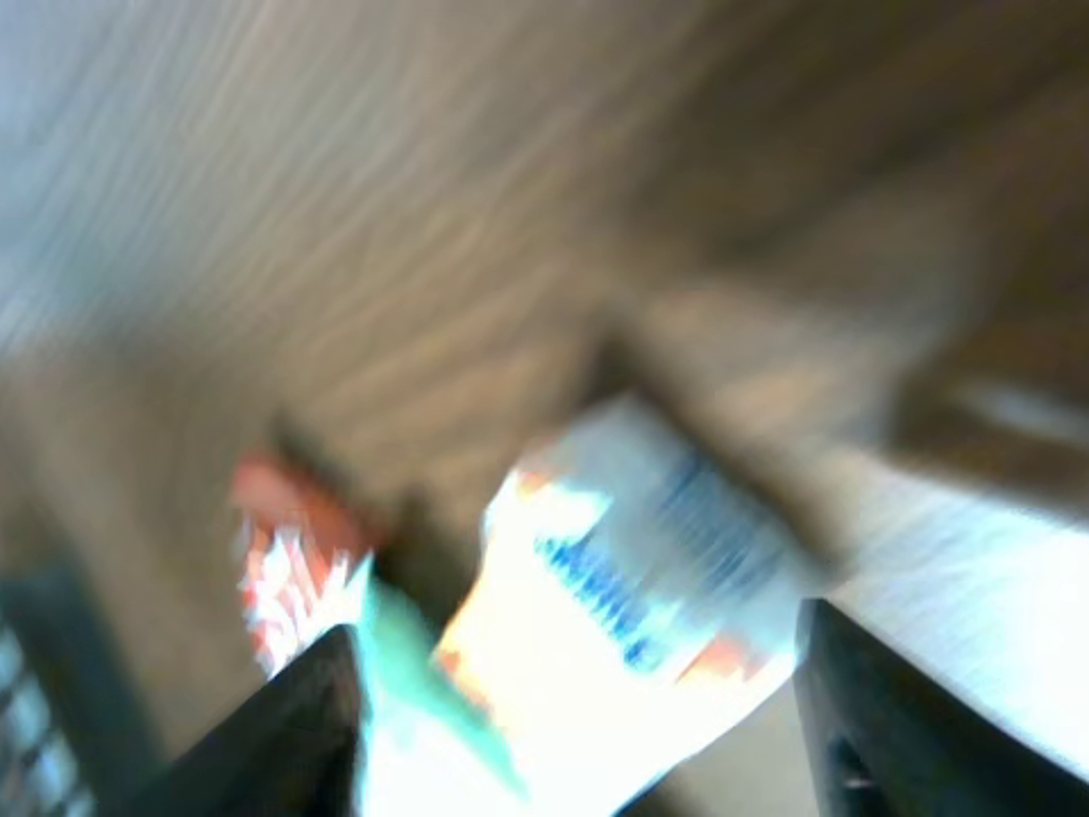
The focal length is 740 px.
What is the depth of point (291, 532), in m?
0.210
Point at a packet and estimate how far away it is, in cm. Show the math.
Pixel: (618, 645)
Edge pixels: (516, 468), (712, 738)
Size in pixels = sqrt((712 - 516)^2 + (738 - 468)^2) = 334 px
True size ≈ 5.3 cm
Distance = focal length * true size / size in pixels = 740 * 5.3 / 334 = 11.7 cm
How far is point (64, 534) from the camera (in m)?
0.445
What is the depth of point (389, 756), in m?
0.171
